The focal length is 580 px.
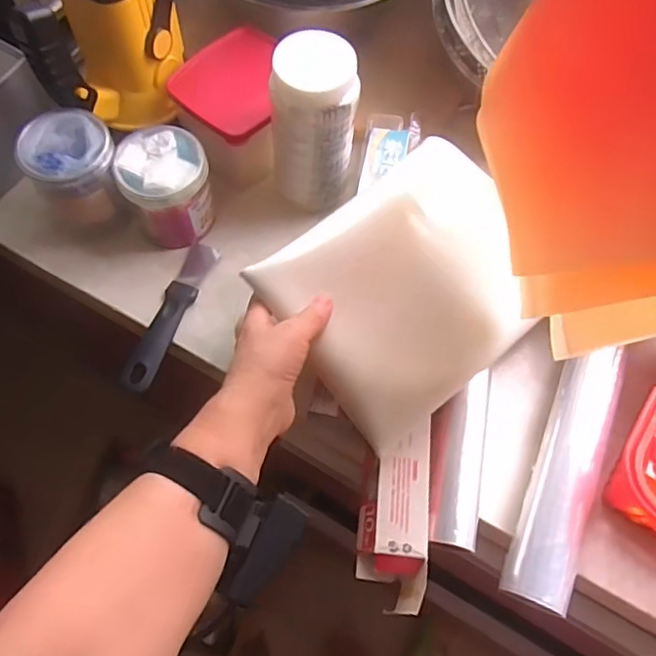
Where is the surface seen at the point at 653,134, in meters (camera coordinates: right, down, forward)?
(0.161, -0.096, 0.290)

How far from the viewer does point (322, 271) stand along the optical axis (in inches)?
17.95

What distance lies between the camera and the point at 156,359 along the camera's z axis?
0.534 metres

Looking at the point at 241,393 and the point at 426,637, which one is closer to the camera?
the point at 241,393

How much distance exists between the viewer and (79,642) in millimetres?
264

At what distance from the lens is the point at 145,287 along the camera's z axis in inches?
22.33

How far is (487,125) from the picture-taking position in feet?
1.489

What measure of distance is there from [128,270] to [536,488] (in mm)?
428

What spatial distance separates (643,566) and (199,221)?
50.0 centimetres

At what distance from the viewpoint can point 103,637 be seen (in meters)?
0.270

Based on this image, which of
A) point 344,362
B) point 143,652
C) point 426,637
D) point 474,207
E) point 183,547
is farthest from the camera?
point 426,637

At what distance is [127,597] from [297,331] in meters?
0.198

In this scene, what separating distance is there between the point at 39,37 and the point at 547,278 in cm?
45.4

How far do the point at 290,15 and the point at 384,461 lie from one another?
481 mm

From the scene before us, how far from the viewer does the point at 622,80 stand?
295 millimetres

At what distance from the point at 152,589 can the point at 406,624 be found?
3.032 feet

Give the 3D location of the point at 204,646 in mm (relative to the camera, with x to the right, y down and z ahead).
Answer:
(-204, 525, 959)

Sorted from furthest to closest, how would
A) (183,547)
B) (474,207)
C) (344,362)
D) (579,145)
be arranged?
(474,207), (344,362), (579,145), (183,547)

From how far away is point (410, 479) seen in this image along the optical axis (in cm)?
46.4

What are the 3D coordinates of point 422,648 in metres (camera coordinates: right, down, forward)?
(0.172, 0.583, 1.066)

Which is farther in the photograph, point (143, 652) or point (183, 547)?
point (183, 547)

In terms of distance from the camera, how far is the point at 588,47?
30.8cm

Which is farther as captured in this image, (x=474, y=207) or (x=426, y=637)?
(x=426, y=637)
